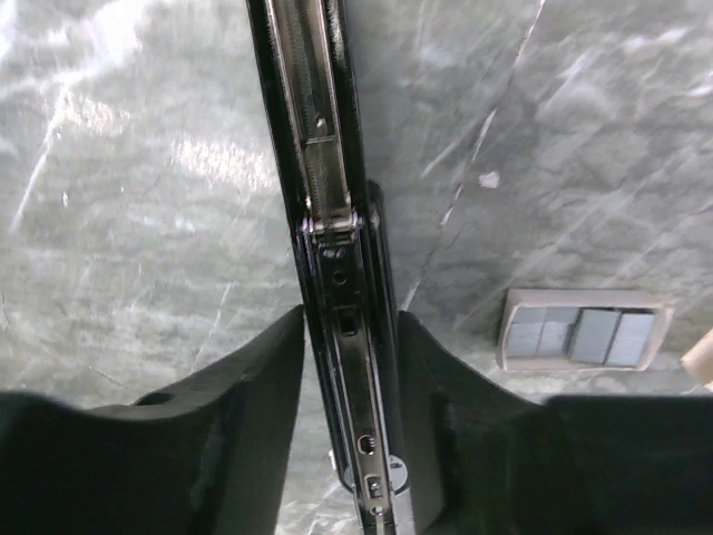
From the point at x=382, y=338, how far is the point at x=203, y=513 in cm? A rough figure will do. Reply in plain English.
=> About 8 cm apart.
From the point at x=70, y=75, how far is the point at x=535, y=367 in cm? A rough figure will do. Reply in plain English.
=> About 19 cm apart.
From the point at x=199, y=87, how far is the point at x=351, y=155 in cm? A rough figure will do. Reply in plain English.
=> About 5 cm apart.
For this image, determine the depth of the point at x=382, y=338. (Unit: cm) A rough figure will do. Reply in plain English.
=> Its depth is about 14 cm.
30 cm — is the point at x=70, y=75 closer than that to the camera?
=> Yes.
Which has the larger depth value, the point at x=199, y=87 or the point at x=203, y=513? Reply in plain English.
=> The point at x=199, y=87, it's more distant.
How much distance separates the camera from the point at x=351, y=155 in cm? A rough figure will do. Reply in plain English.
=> Close to 12 cm.
